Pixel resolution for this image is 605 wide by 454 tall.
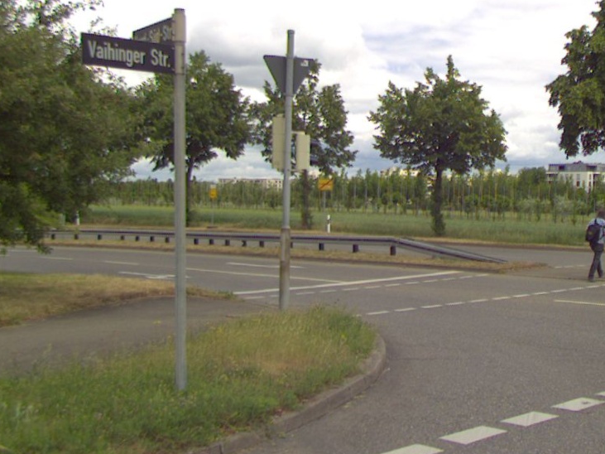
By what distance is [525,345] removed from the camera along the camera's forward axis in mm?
9903

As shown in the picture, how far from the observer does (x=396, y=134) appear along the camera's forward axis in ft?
139

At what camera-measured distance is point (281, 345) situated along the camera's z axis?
7.80 metres

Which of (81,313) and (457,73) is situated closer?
(81,313)

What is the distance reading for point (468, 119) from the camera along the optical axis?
41452 millimetres

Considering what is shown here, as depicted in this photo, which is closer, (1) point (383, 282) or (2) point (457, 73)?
(1) point (383, 282)

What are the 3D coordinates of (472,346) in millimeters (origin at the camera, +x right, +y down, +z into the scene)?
(2109, 1424, 10010)

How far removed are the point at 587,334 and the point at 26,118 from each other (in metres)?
8.88

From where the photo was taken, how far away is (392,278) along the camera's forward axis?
2166 centimetres

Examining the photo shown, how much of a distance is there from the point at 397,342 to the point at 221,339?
336cm

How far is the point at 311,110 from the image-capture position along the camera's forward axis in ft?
155

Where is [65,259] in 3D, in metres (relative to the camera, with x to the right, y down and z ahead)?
(-10.02, 1.33, 36.30)

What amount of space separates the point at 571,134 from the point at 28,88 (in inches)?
1100

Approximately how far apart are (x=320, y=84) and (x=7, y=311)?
1525 inches

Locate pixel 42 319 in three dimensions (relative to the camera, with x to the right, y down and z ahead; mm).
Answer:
(-3712, 1275, 12274)

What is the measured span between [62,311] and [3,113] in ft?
10.3

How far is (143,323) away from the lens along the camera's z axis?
11.5m

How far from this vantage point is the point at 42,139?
44.1 feet

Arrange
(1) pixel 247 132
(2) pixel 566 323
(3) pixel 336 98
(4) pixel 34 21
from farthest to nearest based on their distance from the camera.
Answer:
(1) pixel 247 132
(3) pixel 336 98
(4) pixel 34 21
(2) pixel 566 323

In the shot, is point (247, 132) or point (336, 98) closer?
point (336, 98)

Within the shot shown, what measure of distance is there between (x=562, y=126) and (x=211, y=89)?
26.6m

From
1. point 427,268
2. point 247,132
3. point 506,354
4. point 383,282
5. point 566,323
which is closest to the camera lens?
point 506,354

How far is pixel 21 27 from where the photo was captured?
43.4 feet
